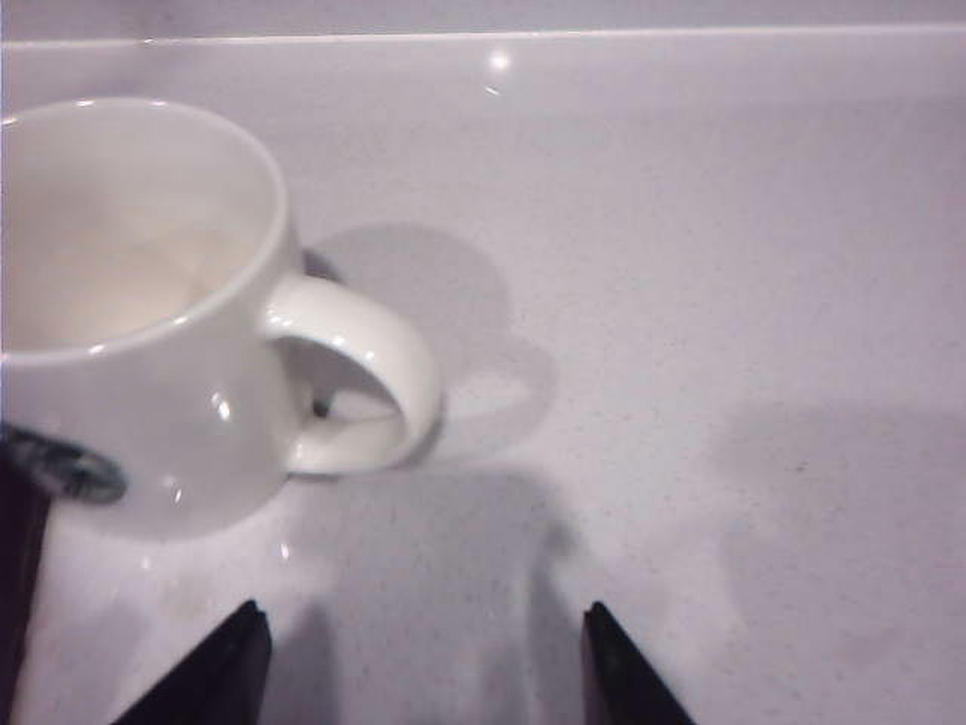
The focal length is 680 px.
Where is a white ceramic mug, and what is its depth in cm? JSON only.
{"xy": [156, 286], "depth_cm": 19.9}
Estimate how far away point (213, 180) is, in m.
0.180
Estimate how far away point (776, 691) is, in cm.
18.6
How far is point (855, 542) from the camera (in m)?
0.216
